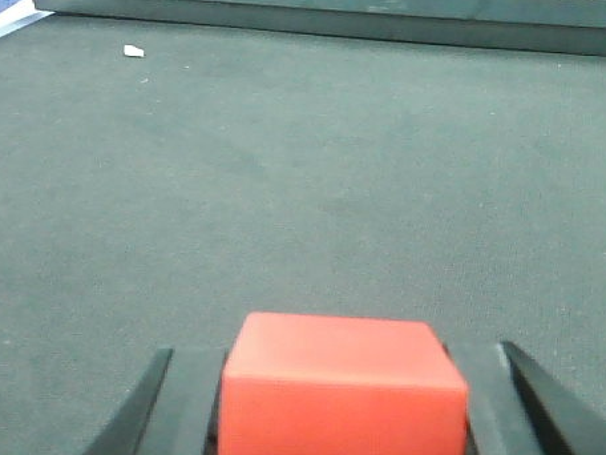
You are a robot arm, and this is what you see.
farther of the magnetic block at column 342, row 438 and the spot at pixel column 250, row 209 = The spot at pixel column 250, row 209.
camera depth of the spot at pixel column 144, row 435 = 8.9 centimeters.
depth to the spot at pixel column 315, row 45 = 98.8 centimeters.
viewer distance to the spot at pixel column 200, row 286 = 53.5 centimeters.
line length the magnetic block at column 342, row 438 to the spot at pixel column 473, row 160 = 62.6 centimeters.
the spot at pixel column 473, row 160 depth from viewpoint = 68.4 centimeters.
